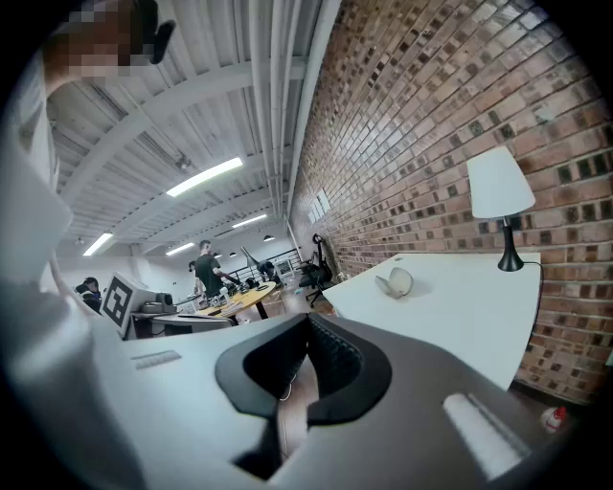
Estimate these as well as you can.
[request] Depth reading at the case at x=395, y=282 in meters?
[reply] About 0.514 m.
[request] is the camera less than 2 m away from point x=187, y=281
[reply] No.
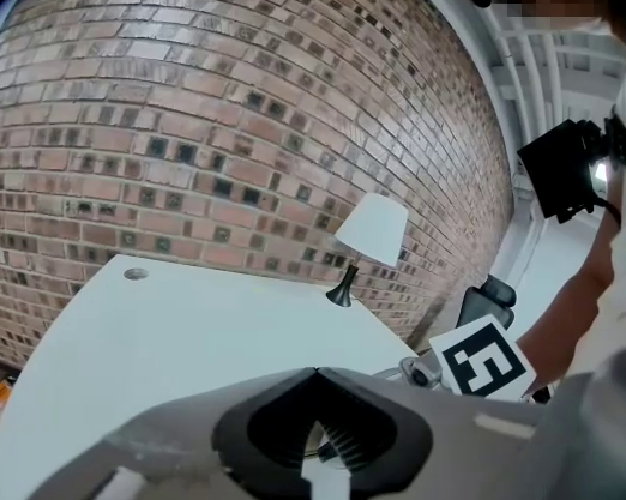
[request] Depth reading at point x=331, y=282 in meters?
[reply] About 0.707 m.
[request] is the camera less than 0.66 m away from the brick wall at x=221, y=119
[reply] Yes.
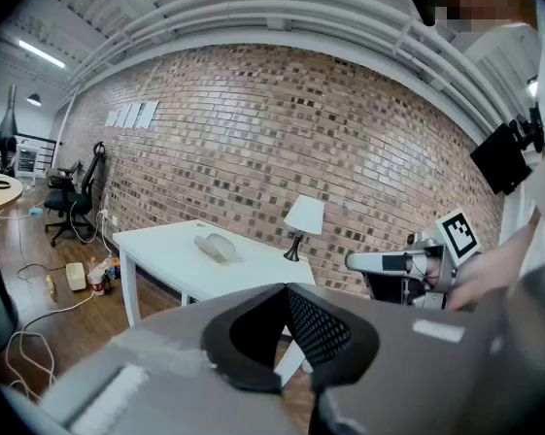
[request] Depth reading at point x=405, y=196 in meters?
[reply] About 0.786 m.
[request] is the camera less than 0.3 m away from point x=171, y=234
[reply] No.
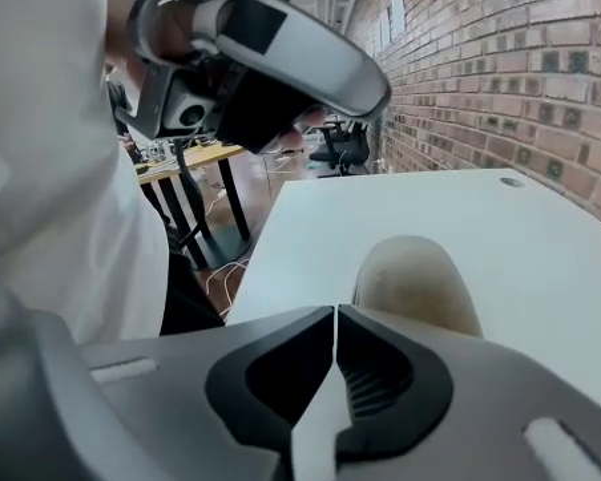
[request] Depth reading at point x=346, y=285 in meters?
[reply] About 0.194 m.
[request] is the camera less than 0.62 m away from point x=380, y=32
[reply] No.
